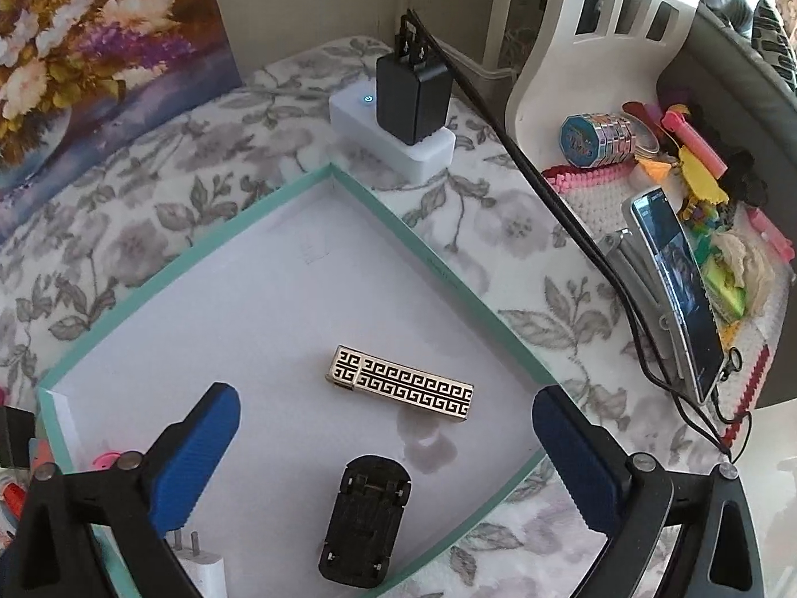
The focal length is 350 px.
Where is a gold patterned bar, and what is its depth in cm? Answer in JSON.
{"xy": [401, 382], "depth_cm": 18.7}
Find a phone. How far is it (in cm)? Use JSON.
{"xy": [675, 291], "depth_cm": 18.2}
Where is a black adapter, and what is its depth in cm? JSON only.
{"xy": [411, 99], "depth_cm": 21.3}
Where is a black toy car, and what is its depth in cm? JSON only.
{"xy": [366, 521], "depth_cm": 14.5}
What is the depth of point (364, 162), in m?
0.285
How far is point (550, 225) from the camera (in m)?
0.260
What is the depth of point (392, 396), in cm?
18.3
